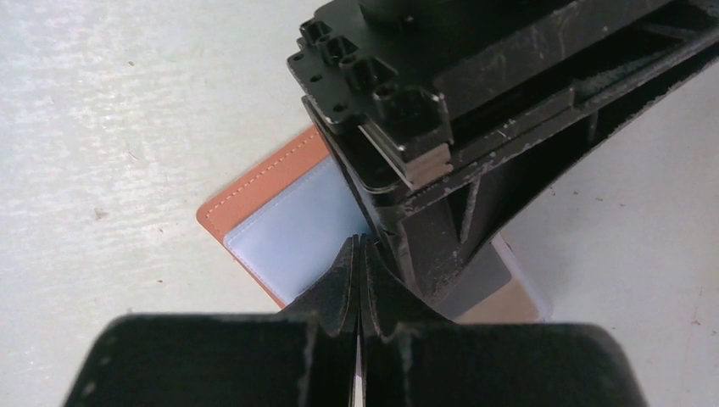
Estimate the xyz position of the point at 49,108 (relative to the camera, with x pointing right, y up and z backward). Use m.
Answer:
(-0.111, 0.034, -0.128)

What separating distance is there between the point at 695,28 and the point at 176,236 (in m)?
0.178

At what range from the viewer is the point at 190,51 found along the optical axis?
13.0 centimetres

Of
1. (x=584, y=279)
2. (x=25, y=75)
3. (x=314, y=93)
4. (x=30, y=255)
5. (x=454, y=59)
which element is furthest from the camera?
(x=584, y=279)

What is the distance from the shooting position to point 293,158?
0.147 m

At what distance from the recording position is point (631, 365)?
0.232 meters

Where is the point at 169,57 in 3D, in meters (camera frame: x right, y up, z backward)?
(-0.069, 0.052, -0.129)

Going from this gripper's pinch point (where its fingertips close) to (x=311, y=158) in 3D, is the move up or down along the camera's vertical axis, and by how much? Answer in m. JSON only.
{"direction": "up", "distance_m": 0.035}

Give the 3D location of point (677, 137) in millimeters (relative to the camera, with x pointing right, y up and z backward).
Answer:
(156, 33, -179)

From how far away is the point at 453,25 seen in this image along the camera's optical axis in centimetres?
7.4

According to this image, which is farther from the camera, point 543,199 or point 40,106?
point 543,199

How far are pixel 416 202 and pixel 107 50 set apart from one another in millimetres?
122

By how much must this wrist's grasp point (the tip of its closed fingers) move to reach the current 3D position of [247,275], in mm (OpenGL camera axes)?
(-50, -16, -14)

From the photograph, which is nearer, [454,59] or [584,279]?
[454,59]

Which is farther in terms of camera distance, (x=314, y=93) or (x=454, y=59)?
(x=314, y=93)

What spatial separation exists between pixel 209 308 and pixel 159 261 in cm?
3.0

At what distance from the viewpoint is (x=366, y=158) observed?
0.083 metres

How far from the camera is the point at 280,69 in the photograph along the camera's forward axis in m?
0.137

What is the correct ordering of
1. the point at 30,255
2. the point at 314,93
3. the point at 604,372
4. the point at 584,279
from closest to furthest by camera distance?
1. the point at 604,372
2. the point at 314,93
3. the point at 30,255
4. the point at 584,279

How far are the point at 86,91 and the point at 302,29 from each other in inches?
3.27

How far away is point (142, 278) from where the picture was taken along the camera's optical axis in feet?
0.511

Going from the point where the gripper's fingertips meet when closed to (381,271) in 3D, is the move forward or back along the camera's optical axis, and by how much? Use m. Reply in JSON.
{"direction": "back", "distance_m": 0.044}

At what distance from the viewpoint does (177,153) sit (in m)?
0.141

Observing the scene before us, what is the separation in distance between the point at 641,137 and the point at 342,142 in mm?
165

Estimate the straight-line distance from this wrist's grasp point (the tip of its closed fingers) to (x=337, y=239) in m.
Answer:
0.015

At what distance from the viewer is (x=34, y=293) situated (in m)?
0.150

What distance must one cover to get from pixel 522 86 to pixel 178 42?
0.380ft
